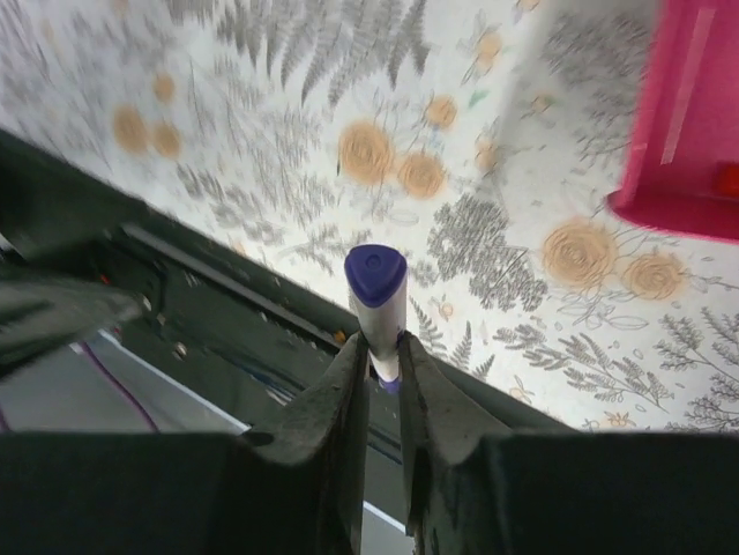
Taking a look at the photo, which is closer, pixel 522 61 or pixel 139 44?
pixel 522 61

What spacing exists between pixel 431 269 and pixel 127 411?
0.401 meters

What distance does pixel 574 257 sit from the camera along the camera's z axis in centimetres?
28.8

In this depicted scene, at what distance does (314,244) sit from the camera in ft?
1.205

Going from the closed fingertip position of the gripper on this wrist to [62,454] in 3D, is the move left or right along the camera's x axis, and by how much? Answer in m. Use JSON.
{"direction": "left", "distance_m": 0.025}

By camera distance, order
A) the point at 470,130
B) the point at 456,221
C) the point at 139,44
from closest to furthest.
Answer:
the point at 470,130 < the point at 456,221 < the point at 139,44

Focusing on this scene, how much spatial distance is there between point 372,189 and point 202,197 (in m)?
0.151

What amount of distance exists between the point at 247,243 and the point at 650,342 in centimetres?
29.0

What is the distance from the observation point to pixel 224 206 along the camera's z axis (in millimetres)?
394

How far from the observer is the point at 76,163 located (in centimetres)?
45.6

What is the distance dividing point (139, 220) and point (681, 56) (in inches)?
16.44

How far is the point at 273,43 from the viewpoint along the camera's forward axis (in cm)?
33.1

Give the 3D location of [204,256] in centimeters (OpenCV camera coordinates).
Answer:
(-14.0, -1.8, 43.0)

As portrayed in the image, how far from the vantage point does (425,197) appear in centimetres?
31.7

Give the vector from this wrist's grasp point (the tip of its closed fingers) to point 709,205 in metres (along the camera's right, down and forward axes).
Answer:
(0.128, -0.048, 0.040)

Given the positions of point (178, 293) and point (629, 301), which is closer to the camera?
point (629, 301)

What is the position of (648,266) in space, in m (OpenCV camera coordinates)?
(0.155, -0.006, 0.271)

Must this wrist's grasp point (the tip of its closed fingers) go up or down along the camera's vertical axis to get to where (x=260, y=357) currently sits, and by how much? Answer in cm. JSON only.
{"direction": "down", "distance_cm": 4.9}

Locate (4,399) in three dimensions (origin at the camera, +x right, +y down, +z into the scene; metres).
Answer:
(-0.483, 0.161, 0.669)

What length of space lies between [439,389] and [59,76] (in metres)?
0.473

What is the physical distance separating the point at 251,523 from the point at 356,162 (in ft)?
1.005

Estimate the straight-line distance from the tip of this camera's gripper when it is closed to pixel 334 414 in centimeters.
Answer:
6.5

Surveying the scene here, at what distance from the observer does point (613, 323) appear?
0.290 m

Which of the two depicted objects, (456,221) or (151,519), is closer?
(151,519)

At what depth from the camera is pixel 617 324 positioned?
0.948 ft

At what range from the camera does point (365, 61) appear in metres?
0.307

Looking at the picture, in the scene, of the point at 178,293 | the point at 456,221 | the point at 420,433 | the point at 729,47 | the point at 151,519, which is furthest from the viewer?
the point at 178,293
